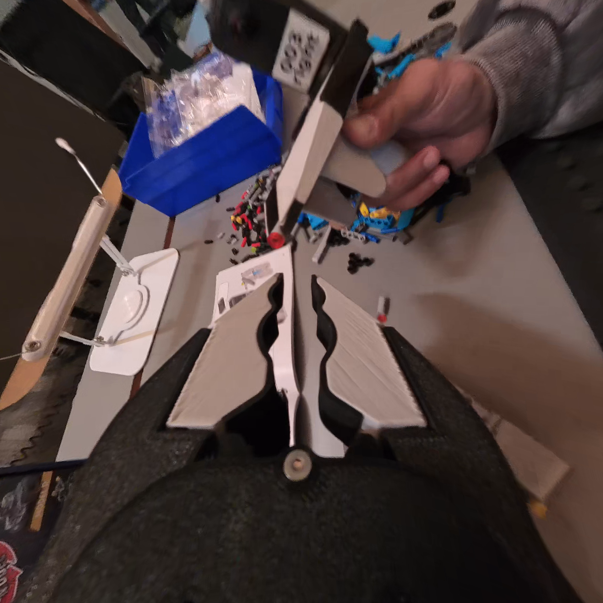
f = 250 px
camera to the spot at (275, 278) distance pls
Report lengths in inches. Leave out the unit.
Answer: 4.9
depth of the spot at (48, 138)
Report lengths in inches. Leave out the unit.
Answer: 12.5
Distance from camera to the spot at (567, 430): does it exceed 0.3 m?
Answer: No
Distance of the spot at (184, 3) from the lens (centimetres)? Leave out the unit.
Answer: 231.2
